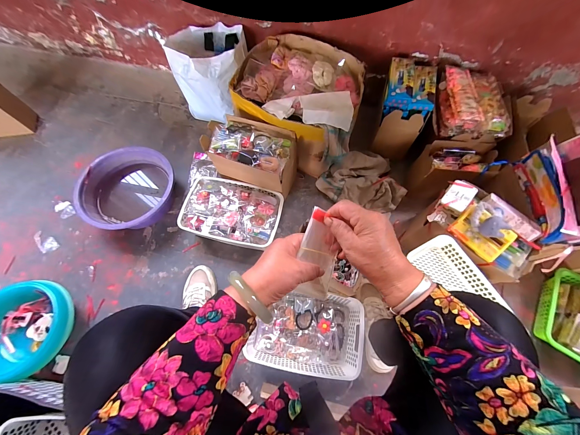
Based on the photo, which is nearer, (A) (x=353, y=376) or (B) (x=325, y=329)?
(A) (x=353, y=376)

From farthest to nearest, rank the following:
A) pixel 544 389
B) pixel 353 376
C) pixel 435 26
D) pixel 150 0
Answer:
pixel 150 0
pixel 435 26
pixel 353 376
pixel 544 389

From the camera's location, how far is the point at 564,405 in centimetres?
21.0

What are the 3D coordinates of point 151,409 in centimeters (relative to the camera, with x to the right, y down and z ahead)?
(-12.4, 17.2, 21.7)

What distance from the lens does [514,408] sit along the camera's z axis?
0.695 ft

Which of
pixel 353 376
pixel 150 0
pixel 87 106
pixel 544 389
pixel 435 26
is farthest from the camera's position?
pixel 87 106

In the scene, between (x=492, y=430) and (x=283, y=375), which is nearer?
(x=492, y=430)

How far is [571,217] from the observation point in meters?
0.53

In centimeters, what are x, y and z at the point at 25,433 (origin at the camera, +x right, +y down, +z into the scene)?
(-64.0, 52.2, 58.9)

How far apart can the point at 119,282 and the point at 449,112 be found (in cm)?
114.7

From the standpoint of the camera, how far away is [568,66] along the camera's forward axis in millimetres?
781

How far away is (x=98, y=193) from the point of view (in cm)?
81.0

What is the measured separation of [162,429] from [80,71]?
155.7cm

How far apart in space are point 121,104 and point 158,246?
68.0 centimetres

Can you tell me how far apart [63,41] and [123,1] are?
0.44 m

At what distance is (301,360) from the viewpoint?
66.0 cm

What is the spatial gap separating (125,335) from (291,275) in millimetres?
227

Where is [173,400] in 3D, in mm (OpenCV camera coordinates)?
(-107, 169, 224)

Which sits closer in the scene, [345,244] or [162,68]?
[345,244]

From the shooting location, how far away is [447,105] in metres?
0.76

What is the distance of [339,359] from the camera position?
67.9 cm

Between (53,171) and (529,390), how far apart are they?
133.6 centimetres

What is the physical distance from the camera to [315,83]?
2.491ft
